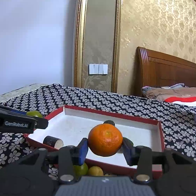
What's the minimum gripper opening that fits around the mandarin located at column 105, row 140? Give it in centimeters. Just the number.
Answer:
3.8
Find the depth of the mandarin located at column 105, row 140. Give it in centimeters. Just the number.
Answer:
12.9
